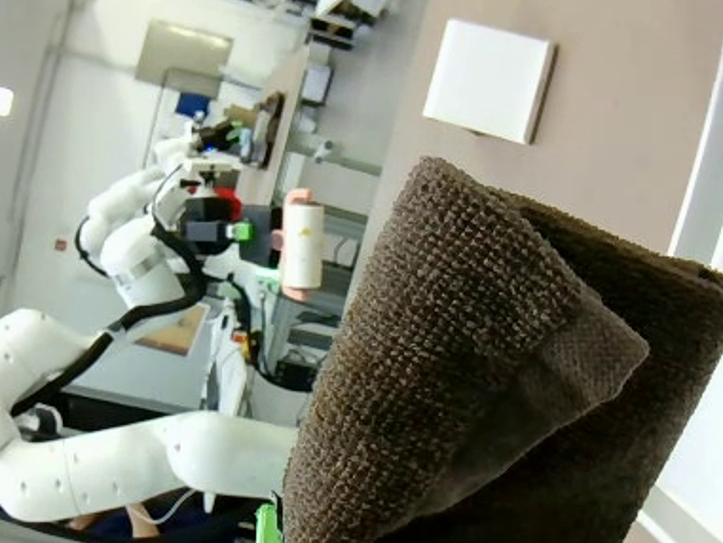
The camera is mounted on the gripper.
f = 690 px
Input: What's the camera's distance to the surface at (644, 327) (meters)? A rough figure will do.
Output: 0.12 meters
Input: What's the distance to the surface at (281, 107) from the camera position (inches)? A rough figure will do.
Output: 91 inches
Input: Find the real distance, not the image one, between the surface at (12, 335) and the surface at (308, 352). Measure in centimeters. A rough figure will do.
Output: 164 centimeters
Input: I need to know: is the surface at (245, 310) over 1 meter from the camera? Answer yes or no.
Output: Yes
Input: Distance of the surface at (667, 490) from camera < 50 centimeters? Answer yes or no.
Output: Yes
